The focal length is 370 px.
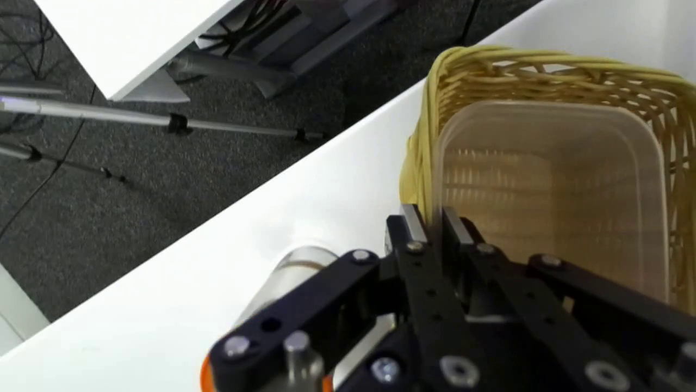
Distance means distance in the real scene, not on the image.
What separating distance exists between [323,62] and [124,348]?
0.978 m

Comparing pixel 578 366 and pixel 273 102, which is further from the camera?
pixel 273 102

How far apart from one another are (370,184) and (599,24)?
0.194 metres

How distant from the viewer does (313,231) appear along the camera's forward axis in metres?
0.322

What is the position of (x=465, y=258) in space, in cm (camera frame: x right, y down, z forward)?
(4.2, 2.2, 12.8)

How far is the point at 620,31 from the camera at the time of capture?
254mm

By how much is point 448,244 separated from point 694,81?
0.245 metres

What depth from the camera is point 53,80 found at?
131.1 cm

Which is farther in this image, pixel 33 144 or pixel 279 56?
pixel 33 144

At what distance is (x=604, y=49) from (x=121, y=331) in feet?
1.600

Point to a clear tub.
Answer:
[500, 218]

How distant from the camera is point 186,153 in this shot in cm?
130.2

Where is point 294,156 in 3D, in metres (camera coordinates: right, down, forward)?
(-0.159, -0.131, 1.251)

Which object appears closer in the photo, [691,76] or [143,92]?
[691,76]

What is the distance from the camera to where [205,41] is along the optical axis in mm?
861

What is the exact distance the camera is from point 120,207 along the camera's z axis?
4.563 feet

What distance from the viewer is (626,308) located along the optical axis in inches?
3.79

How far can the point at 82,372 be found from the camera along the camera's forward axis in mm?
401
